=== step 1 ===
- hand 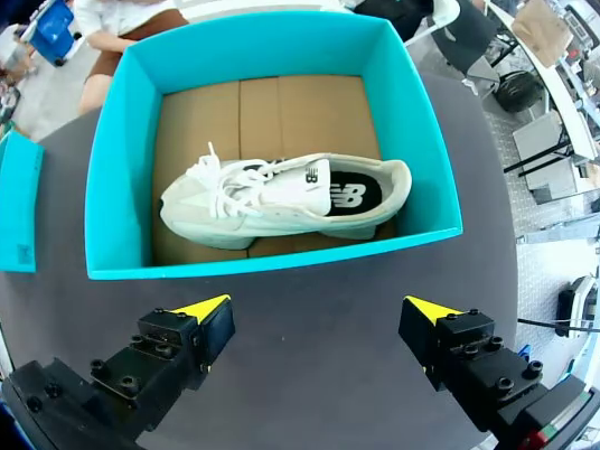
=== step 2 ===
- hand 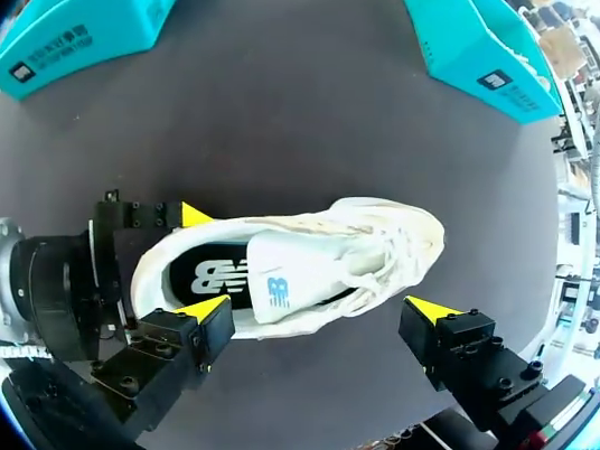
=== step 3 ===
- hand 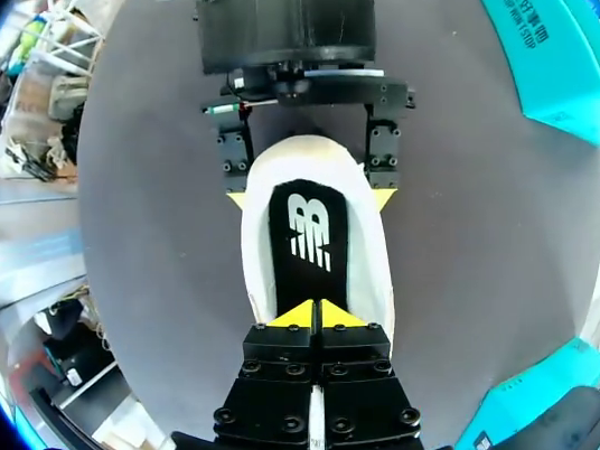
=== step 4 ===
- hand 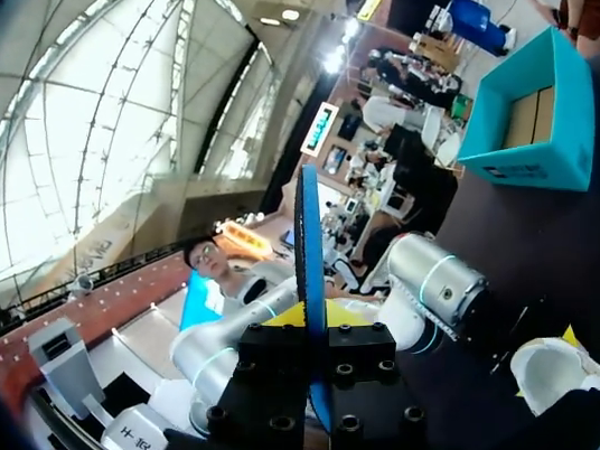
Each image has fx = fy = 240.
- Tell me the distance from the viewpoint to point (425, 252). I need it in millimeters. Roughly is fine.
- 364 millimeters.
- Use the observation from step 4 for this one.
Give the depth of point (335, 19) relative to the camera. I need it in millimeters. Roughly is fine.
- 4484 millimeters.
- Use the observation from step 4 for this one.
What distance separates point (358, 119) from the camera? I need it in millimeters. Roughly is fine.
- 6368 millimeters.
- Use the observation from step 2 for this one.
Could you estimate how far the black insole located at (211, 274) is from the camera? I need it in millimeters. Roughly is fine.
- 186 millimeters.
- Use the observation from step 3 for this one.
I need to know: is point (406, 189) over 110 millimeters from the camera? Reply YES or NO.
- YES.
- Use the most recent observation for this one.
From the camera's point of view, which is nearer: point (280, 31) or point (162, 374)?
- Point (162, 374).
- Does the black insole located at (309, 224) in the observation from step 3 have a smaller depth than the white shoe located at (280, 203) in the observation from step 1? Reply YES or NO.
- YES.
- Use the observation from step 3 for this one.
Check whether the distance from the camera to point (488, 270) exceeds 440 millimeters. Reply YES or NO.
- NO.
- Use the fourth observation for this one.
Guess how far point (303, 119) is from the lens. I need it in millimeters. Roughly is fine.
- 6860 millimeters.
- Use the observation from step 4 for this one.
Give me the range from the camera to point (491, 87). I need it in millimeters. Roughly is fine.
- 431 millimeters.
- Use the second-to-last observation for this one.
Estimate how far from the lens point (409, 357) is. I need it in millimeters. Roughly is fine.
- 220 millimeters.
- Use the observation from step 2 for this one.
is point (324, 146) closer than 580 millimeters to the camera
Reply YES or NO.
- YES.
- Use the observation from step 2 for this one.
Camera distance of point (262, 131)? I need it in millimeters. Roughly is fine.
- 233 millimeters.
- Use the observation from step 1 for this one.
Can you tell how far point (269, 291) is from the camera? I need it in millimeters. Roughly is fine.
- 306 millimeters.
